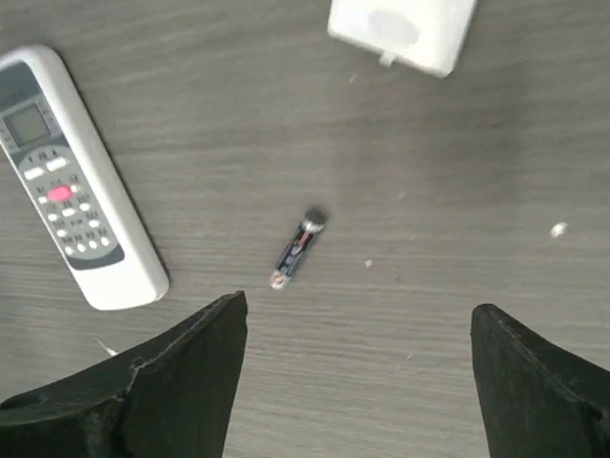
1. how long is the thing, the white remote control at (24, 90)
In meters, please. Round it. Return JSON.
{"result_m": 0.13}
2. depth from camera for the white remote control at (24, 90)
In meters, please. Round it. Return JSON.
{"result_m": 0.24}
